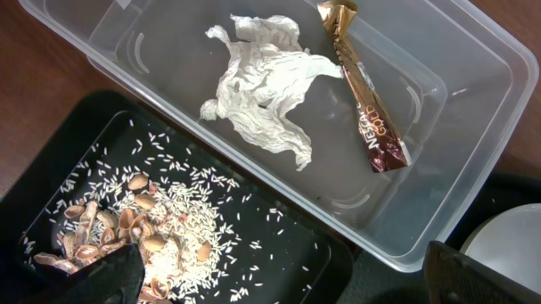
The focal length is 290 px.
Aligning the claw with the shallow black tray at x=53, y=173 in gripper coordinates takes 20.8 cm left and 5.5 cm down.
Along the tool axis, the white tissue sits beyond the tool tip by 17.7 cm.
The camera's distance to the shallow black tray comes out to 25.6 cm.
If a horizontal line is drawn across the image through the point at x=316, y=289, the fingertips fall above it.
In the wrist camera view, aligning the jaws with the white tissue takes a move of 1.9 cm left and 1.5 cm up.
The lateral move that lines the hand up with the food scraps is 11.4 cm left.
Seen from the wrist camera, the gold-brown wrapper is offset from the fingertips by 7.4 cm right.
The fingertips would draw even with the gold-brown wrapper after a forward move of 19.3 cm.
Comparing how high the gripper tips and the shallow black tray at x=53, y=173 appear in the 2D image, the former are lower.
